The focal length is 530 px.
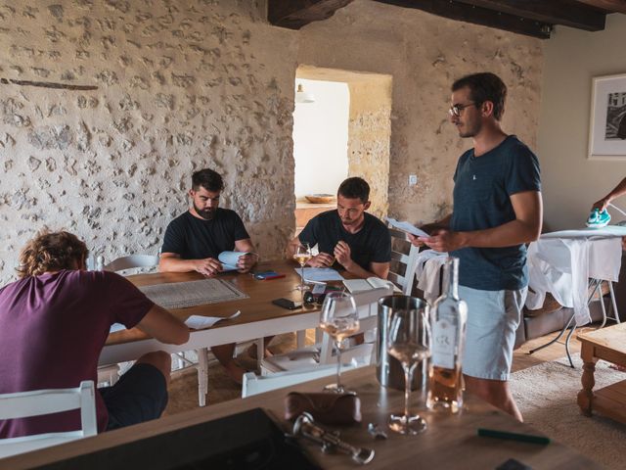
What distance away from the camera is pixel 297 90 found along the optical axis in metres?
6.43

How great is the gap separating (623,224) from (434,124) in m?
1.85

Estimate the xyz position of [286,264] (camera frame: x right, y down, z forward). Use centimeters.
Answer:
(-15, 17, 295)

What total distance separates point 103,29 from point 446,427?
297 cm

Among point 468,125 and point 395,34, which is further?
point 395,34

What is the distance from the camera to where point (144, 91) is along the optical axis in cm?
323

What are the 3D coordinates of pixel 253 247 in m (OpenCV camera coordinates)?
(-0.39, 0.08, 3.46)

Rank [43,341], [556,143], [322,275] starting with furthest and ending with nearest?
1. [556,143]
2. [322,275]
3. [43,341]

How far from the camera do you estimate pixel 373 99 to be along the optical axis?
14.9ft

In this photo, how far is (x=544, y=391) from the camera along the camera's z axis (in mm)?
3094

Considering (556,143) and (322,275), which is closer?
(322,275)

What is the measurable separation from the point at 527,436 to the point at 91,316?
122cm

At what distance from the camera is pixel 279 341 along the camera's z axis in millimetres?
3949

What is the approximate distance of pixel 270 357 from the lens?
2.38 meters

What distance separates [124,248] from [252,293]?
1.31 meters

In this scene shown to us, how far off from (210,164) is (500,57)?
312cm

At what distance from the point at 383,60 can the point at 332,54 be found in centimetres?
52

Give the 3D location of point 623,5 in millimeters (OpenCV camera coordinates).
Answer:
(2379, -1757, 4035)

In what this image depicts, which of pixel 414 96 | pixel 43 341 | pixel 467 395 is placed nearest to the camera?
pixel 467 395

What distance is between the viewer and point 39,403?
3.88ft

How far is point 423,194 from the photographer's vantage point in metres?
4.74

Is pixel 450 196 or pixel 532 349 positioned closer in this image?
pixel 532 349

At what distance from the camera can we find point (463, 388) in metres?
1.15
